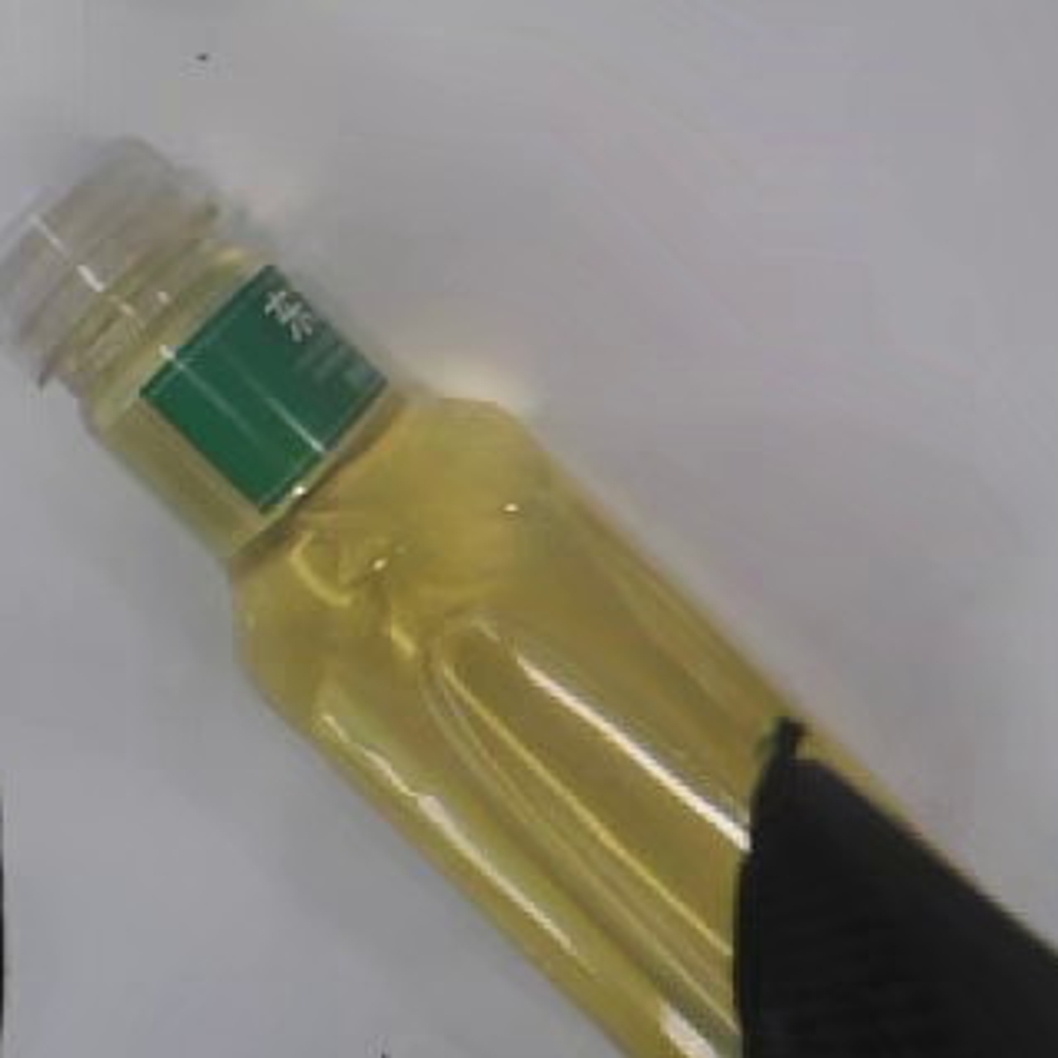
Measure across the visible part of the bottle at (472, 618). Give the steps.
True span ~ 5.9 cm
Edges: (333, 758), (593, 497)
Apparent span = sqrt((593 - 333)**2 + (758 - 497)**2) = 368 px
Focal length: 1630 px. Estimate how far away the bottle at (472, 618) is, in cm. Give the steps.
Depth = focal length * true span / apparent span = 1630 * 5.9 / 368 = 26.1 cm
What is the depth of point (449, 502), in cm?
25.0
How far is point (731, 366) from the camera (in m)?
0.294
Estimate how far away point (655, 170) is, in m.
0.290
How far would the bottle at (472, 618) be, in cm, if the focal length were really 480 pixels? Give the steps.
Depth = focal length * true span / apparent span = 480 * 5.9 / 368 = 7.7 cm
